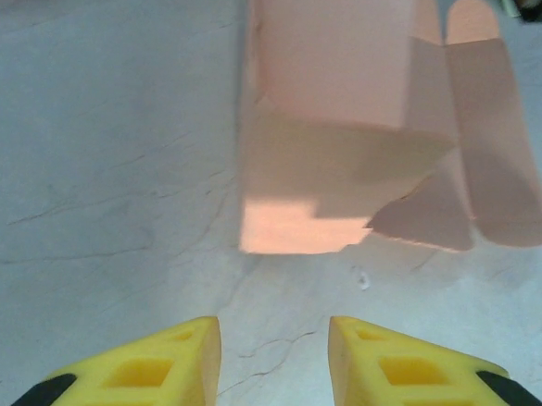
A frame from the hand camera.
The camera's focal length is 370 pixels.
From where the picture was taken, the point at 263,336 is about 160 mm away.
From where the picture was taken, the point at 99,40 is about 190 mm away.
From the camera's viewpoint, the closer of the point at 144,195 and the point at 290,40 is the point at 290,40.
From the viewpoint of this photo, the point at 218,235 is 170 mm away.
